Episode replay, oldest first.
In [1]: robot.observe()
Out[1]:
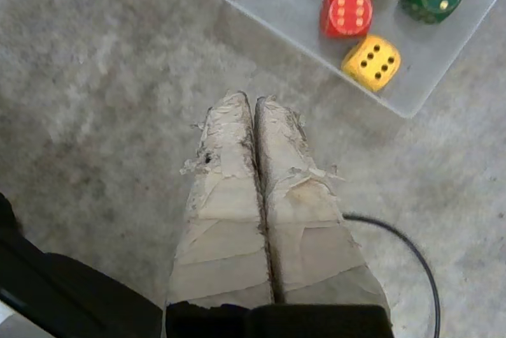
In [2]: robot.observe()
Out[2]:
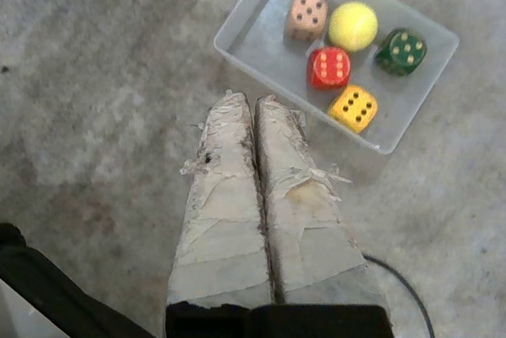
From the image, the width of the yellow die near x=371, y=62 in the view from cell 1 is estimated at 5.3 cm.
